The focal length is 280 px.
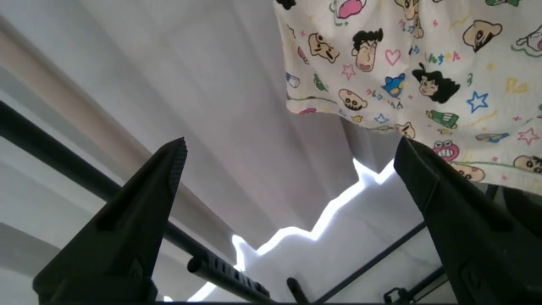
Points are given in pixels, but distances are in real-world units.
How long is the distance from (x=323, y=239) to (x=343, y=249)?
0.083m

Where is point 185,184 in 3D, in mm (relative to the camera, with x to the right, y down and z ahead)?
(-256, 91, 847)

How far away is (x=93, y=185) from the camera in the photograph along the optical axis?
274mm

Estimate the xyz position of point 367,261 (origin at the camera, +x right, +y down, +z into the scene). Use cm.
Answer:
(34.7, 37.4, 96.1)

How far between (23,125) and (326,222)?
1.010 m

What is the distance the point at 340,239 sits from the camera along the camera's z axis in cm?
103.6

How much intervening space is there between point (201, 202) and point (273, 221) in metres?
0.317

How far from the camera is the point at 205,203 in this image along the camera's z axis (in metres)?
0.922

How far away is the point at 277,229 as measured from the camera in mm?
1094

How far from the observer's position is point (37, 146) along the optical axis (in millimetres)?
232

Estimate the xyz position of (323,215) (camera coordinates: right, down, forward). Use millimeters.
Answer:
(219, 243, 1101)

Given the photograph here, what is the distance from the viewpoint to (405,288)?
2.877 ft

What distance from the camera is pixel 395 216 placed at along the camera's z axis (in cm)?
101.5

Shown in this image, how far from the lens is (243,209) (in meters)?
1.012

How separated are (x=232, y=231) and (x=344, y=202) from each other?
0.458 meters

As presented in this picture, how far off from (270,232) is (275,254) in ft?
0.288

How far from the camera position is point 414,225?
38.50 inches

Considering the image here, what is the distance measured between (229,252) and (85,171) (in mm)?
895
